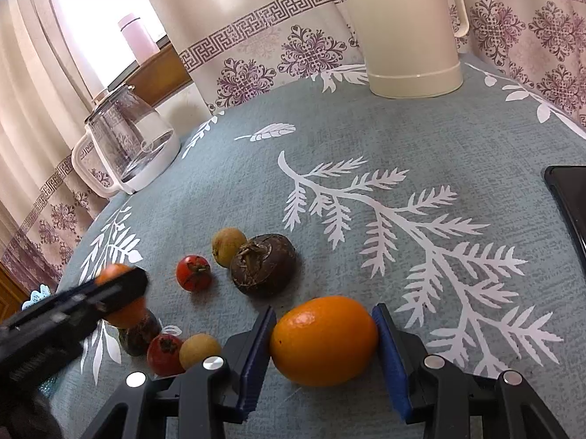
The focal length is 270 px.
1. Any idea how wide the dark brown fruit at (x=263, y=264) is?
40 mm
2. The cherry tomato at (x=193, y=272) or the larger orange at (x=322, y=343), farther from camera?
The cherry tomato
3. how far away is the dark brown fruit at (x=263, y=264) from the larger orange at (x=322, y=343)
68 mm
